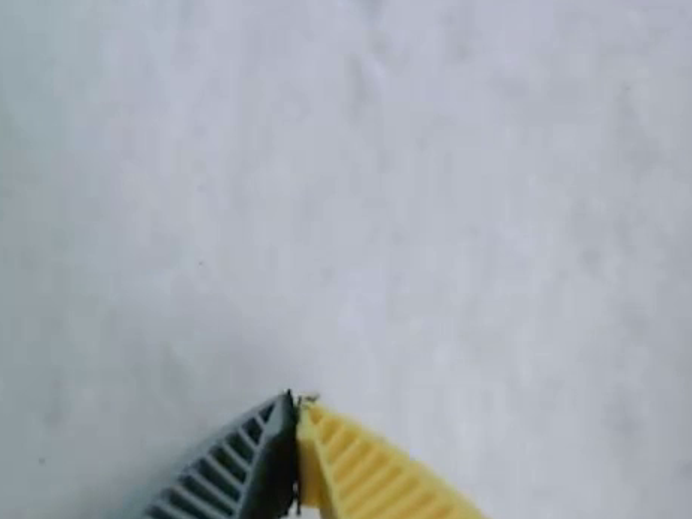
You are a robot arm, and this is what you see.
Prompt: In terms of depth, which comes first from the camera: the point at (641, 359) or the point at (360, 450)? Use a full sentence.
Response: Of the point at (641, 359) and the point at (360, 450), the one in front from the camera's view is the point at (360, 450).

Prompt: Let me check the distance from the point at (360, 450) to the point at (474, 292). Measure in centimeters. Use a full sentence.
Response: Measured in 3D, the distance from the point at (360, 450) to the point at (474, 292) is 5.1 centimeters.

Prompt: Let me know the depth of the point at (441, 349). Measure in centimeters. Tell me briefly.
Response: The depth of the point at (441, 349) is 14.3 centimeters.

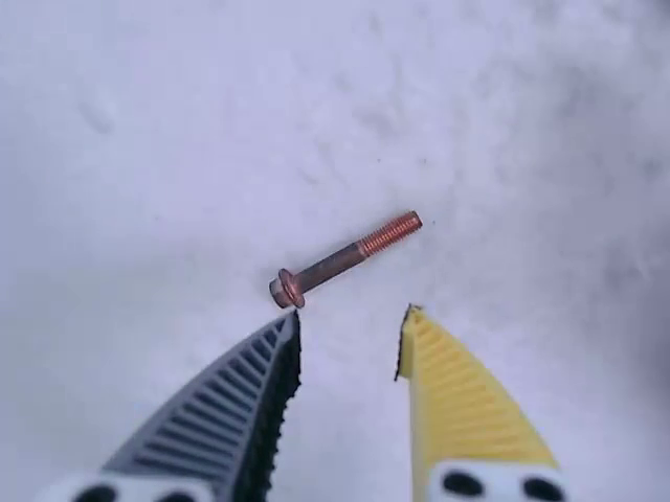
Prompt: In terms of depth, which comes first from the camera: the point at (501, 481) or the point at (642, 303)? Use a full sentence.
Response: Of the point at (501, 481) and the point at (642, 303), the one in front from the camera's view is the point at (501, 481).

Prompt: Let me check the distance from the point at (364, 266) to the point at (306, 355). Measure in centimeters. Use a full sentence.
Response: Measured in 3D, the distance from the point at (364, 266) to the point at (306, 355) is 5.6 centimeters.

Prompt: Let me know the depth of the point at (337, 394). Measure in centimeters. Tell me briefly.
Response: The depth of the point at (337, 394) is 24.3 centimeters.

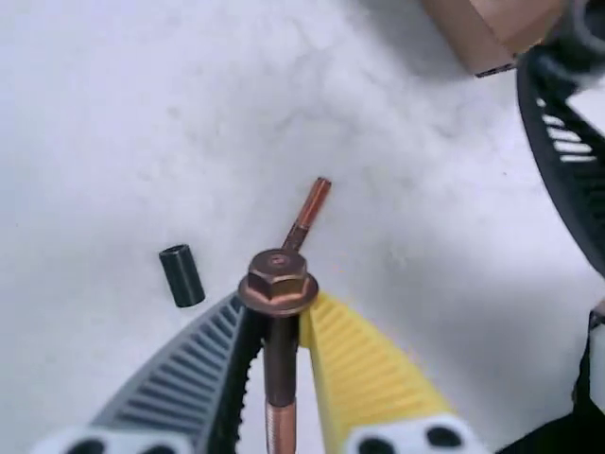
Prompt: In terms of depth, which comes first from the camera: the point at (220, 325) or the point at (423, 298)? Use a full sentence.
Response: Of the point at (220, 325) and the point at (423, 298), the one in front from the camera's view is the point at (220, 325).

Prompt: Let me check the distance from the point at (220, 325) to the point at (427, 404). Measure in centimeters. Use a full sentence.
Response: Measured in 3D, the distance from the point at (220, 325) to the point at (427, 404) is 5.1 centimeters.

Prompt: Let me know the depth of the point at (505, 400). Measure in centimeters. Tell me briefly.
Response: The depth of the point at (505, 400) is 26.2 centimeters.

